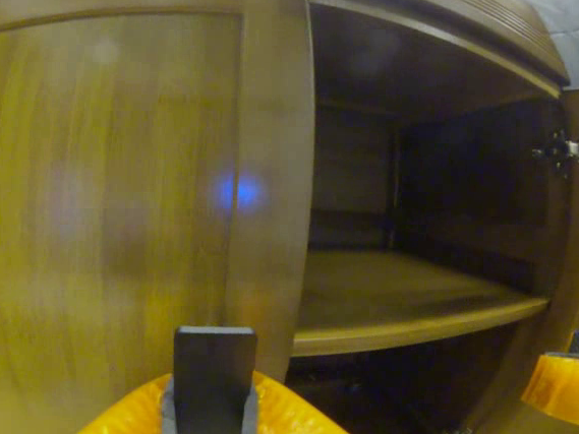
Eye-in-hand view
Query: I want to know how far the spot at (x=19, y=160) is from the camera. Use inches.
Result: Approx. 3.9 inches.
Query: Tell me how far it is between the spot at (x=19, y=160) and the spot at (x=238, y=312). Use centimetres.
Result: Approx. 11.9 centimetres.
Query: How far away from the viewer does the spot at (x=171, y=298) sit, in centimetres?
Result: Approx. 12.2 centimetres.
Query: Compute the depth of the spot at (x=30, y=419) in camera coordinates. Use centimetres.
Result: Approx. 10.4 centimetres.
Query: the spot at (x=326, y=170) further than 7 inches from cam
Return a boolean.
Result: True
